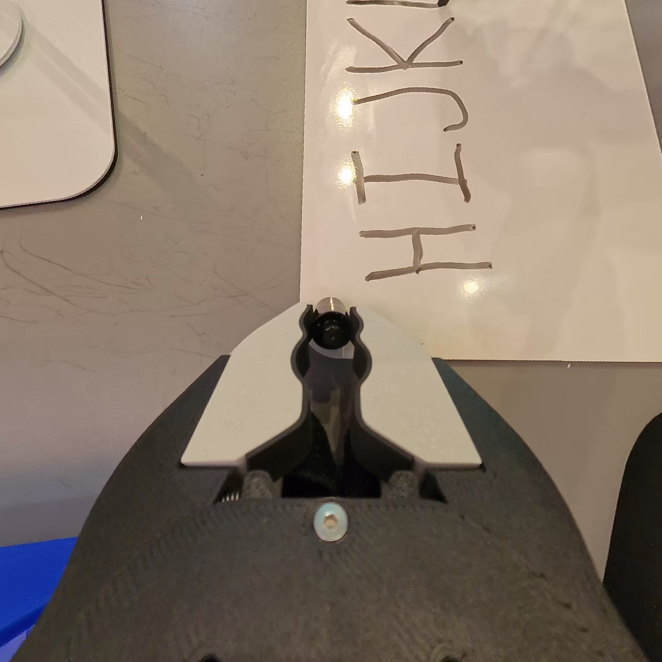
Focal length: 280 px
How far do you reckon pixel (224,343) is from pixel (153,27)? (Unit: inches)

8 in

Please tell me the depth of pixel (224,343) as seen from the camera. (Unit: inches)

6 in

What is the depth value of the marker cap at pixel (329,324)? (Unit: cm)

12 cm

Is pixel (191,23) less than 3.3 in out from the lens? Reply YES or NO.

NO

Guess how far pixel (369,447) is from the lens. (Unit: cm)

7 cm

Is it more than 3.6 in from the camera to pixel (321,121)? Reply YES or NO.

YES

